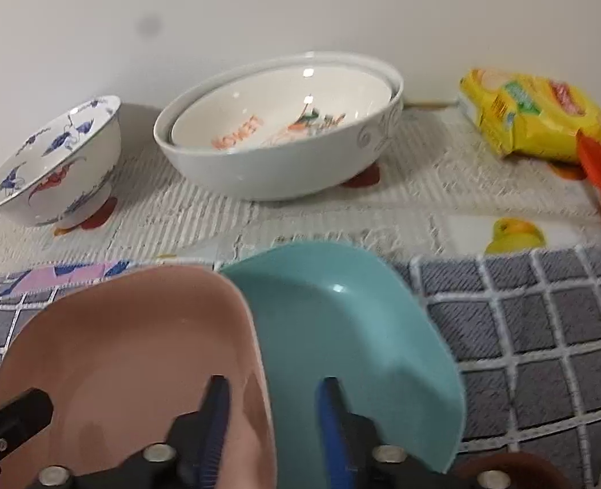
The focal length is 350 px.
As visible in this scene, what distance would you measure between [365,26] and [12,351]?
15.43 inches

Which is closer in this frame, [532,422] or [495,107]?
[532,422]

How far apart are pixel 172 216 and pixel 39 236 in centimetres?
18.5

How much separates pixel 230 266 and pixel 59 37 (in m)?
0.362

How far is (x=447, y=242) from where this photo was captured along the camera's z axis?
204mm

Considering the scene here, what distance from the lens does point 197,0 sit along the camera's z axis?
0.283m

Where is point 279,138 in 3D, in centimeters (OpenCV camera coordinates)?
(-1.8, -9.7, 30.9)

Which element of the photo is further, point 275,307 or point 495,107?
point 495,107

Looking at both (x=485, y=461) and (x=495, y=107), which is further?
(x=495, y=107)

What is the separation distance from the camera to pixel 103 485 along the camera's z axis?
0.056 meters

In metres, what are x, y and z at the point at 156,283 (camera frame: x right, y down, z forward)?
(-0.067, 0.017, 0.154)

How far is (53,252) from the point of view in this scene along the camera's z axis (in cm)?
28.1

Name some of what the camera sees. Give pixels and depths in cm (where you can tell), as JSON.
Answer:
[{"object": "pink plate", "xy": [129, 365], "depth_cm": 14.8}, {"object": "small brown dish", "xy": [524, 485]}, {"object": "teal plate", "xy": [347, 325], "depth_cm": 17.5}]

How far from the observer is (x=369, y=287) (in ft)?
0.565

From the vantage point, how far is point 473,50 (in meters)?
0.313

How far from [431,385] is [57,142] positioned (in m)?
0.444

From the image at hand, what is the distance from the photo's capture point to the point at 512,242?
0.194m

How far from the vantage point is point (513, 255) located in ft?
0.617
